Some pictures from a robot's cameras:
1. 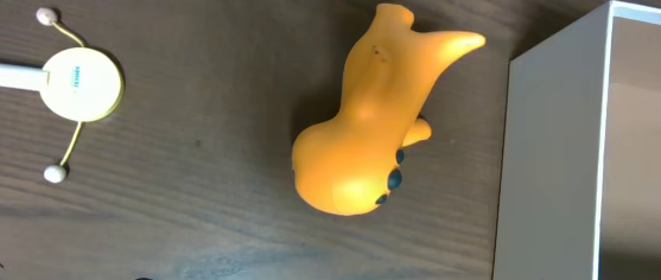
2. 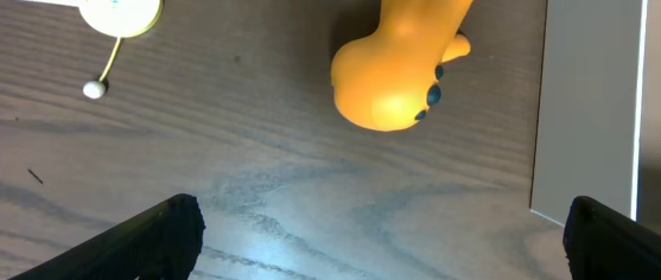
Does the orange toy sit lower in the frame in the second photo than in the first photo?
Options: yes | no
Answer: no
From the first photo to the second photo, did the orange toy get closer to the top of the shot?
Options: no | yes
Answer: yes
